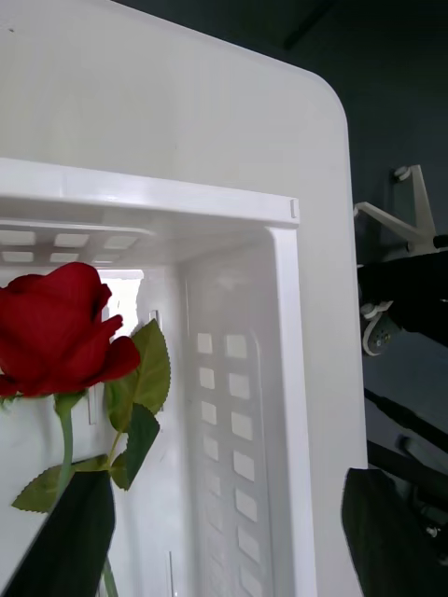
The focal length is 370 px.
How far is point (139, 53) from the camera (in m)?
0.28
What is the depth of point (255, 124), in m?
0.33
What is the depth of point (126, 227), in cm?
17.3
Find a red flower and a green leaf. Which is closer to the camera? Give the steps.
Red flower: pixel (58, 330), depth ≈ 16.3 cm
Green leaf: pixel (149, 384), depth ≈ 24.9 cm
Compare the depths: 16.3 < 24.9
Closer to the camera: red flower
